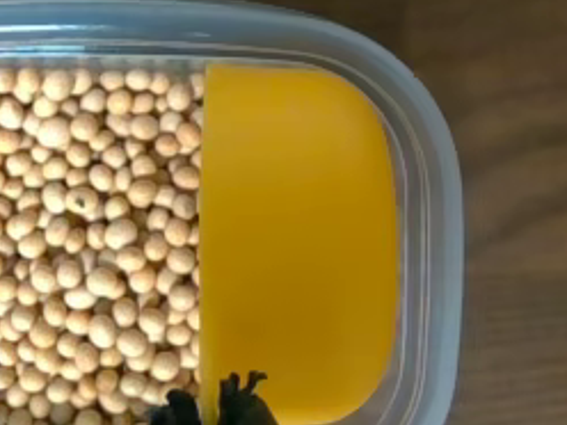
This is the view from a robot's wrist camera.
Give the depth of the point at (542, 103) relative to the camera. [millimeters] Return JSON.
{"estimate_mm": 241}
What is the distance between the point at (542, 103) and the point at (140, 156), measured point to point (millimeters)? Return JSON.
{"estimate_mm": 134}
What's the depth of the point at (165, 190) in this frame (millimeters)? Return JSON.
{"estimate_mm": 175}
Q: distance between the point at (165, 190) and the point at (97, 161) (millimeters)? Return JSON.
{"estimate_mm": 19}
Estimate the distance that separates the point at (78, 405) and the point at (19, 263). [millimeters] Return JSON.
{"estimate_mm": 38}
